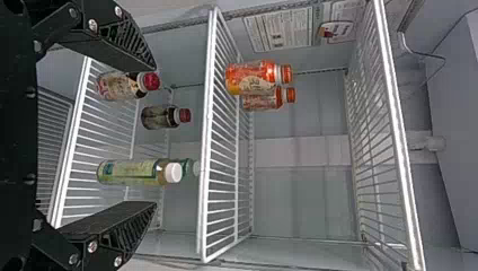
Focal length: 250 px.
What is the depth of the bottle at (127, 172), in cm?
53.2
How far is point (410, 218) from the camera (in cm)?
30.5
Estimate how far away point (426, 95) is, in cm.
64.5
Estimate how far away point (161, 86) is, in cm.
80.2
